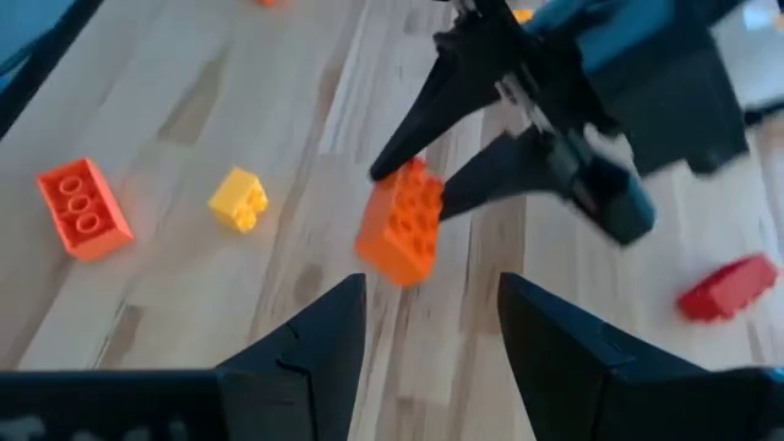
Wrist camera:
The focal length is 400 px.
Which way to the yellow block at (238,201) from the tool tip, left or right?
Left, I think.

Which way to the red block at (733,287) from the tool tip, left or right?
Right, I think.

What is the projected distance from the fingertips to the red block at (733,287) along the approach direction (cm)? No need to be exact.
15 centimetres forward.

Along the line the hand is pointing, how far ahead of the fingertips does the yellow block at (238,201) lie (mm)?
About 154 millimetres.

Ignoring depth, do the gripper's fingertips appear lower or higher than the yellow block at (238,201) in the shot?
In the shot, the gripper's fingertips appear lower than the yellow block at (238,201).

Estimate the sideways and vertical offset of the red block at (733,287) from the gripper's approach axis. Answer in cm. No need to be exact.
It's 23 centimetres right and 9 centimetres down in the gripper's frame.

